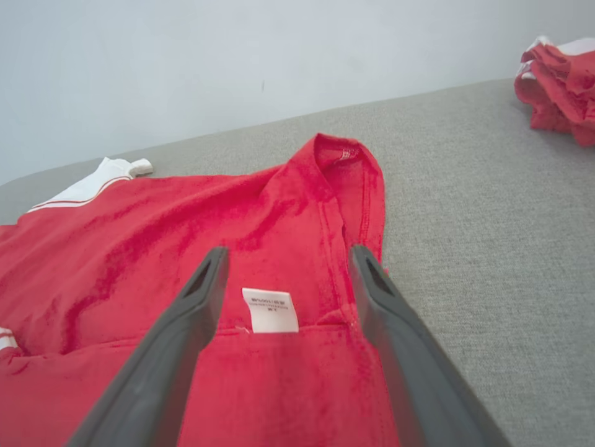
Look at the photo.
1. Tell me the distance between the camera and the spot at pixel (507,106). A rough figure will do.
325 millimetres
2. What's the distance to the spot at pixel (146,209) from the camera position? A rough figure will do.
303 millimetres
3. How far does the camera sit from the spot at pixel (255,180)? A rough figure will do.
267 millimetres
4. Looking at this photo, what's the depth of the spot at pixel (542,153)? A rough figure will do.
252 millimetres
5. depth of the spot at pixel (305,194)
A rough figure will do.
247 millimetres
